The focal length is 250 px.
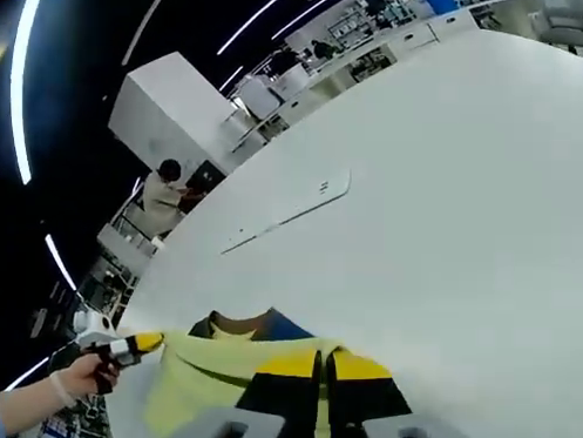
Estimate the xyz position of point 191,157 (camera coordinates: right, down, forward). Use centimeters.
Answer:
(-115.5, -70.6, 262.8)

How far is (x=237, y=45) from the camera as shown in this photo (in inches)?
169.41

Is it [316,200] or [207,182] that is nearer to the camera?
[316,200]

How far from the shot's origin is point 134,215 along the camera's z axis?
205.69 inches

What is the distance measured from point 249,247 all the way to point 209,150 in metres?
2.470

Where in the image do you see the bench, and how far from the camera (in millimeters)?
(495, 191), 140 millimeters

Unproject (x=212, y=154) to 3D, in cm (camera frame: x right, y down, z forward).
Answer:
(-88.0, -71.7, 259.0)

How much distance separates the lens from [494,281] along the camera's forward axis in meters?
0.105

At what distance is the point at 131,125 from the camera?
2497 mm

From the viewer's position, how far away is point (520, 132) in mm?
147

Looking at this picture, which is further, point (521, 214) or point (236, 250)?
point (236, 250)

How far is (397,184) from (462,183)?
73 millimetres

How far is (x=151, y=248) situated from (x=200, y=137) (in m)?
3.941

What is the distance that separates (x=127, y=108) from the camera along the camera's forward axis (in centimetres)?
234.1

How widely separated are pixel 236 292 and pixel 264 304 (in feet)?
0.257

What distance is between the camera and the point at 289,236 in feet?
1.053

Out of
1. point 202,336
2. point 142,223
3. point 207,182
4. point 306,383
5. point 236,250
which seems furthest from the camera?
point 142,223

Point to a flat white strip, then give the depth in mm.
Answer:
[284,211], 384 mm

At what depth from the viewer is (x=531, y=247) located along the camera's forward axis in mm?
95
